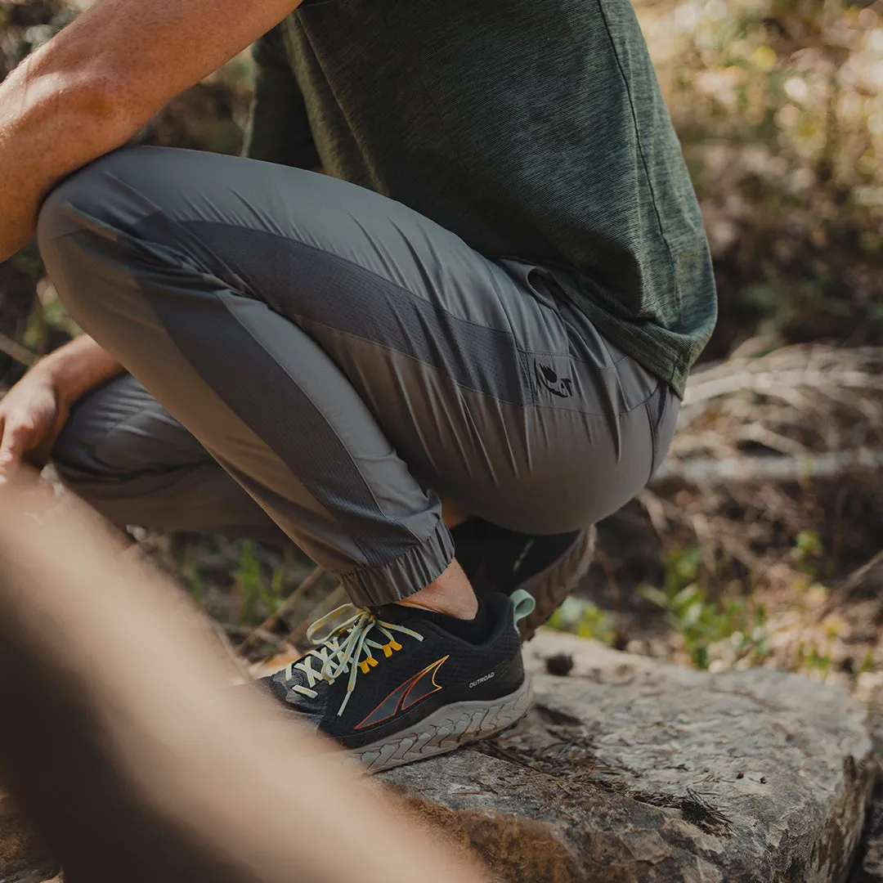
Please tell me the depth of the black running shoe at [407, 682] as seen from the camera. Report lengths in feet. Format: JSON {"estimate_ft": 4.2}
